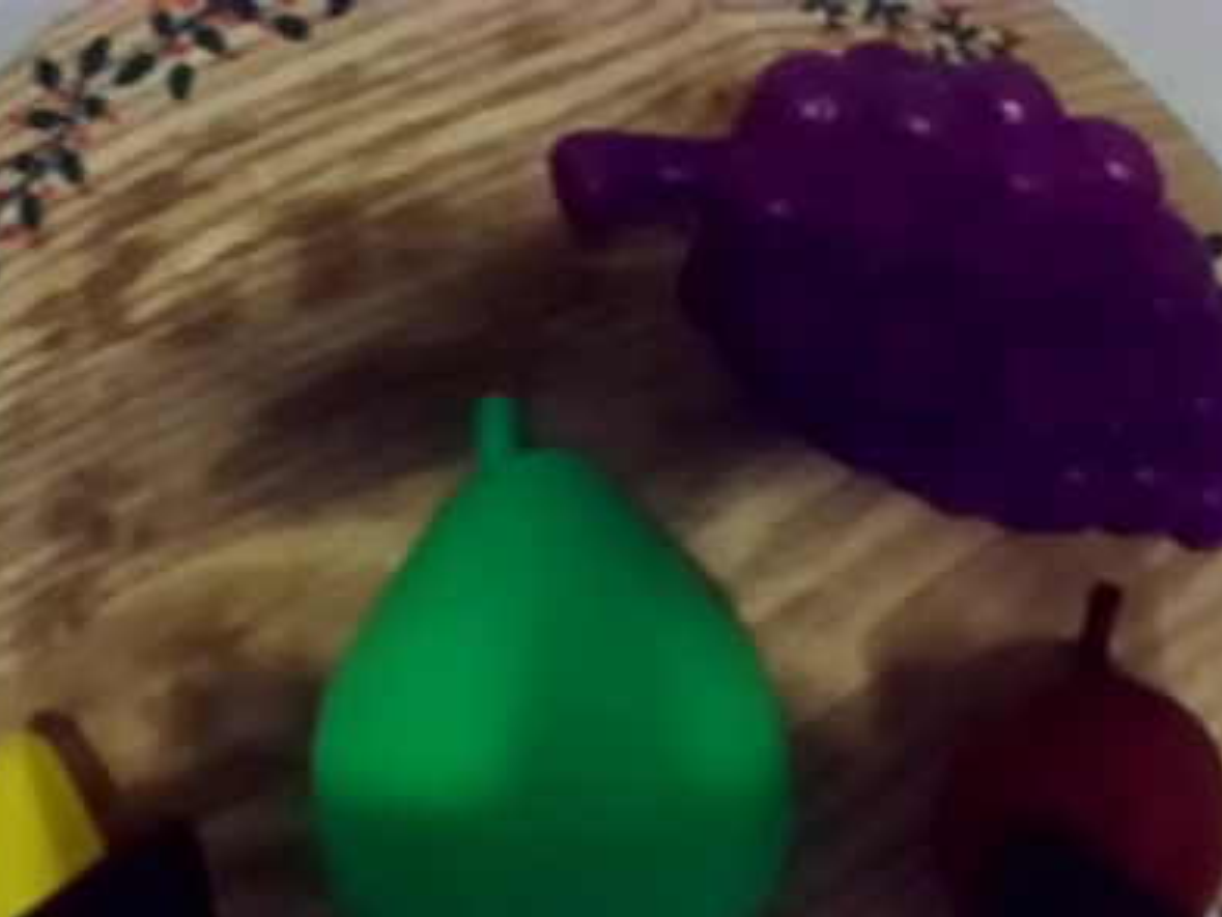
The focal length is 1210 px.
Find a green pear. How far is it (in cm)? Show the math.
Pixel: (542, 747)
Edges: (358, 631), (784, 863)
Size in pixels = √((784 − 358)² + (863 − 631)²) = 485 px
Real size ≈ 6.3 cm
Depth = focal length × real size / size in pixels = 1210 × 6.3 / 485 = 15.7 cm
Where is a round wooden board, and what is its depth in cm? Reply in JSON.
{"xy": [91, 405], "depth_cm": 19.1}
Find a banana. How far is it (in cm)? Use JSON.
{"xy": [29, 828], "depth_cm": 16.8}
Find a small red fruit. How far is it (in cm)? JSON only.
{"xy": [1099, 778], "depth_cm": 15.8}
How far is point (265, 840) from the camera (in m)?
0.192
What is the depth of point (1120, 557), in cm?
19.7
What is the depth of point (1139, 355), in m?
0.156
